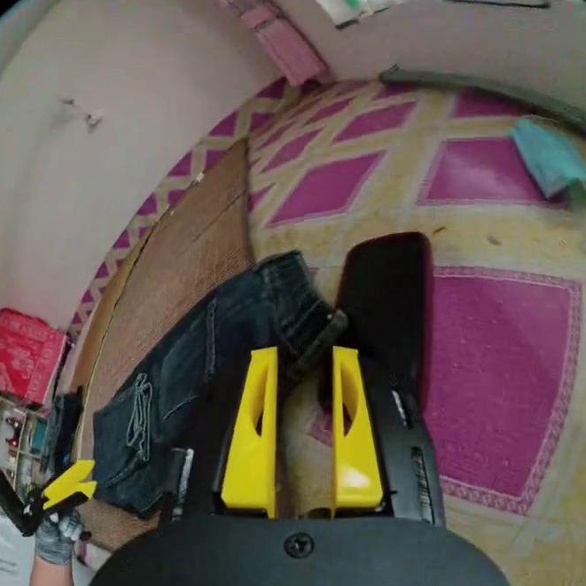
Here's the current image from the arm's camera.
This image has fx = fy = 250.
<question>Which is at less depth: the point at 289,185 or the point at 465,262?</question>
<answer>The point at 465,262</answer>
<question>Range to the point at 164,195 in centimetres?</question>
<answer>203.3 cm</answer>
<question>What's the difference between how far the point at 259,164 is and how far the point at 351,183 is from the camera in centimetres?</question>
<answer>49.3 cm</answer>
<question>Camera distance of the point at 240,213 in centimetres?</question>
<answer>69.2 cm</answer>
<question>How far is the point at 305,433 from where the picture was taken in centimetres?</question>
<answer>22.8 cm</answer>
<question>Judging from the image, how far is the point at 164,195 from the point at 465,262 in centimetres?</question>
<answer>237.8 cm</answer>
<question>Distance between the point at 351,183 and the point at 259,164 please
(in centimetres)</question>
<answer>62.5 cm</answer>
